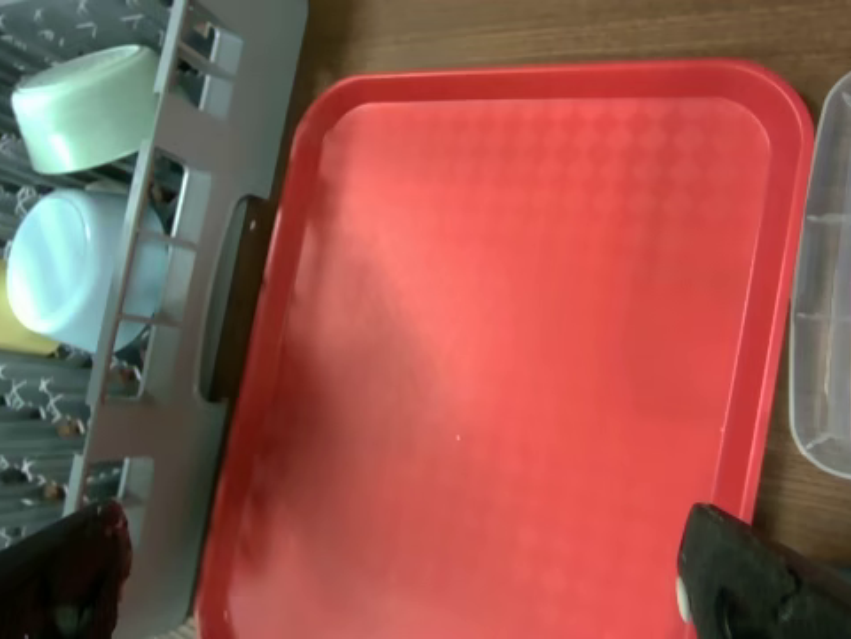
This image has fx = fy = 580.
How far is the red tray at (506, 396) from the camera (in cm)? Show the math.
True span ~ 29.7 cm
Opposite edges: (259, 315), (772, 397)
Span in pixels = sqrt((772 - 259)**2 + (397 - 315)**2) = 520 px
Depth = focal length * true span / span in pixels = 580 * 29.7 / 520 = 33.1 cm
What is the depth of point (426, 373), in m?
0.344
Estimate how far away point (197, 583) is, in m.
0.394
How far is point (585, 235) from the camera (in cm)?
31.5
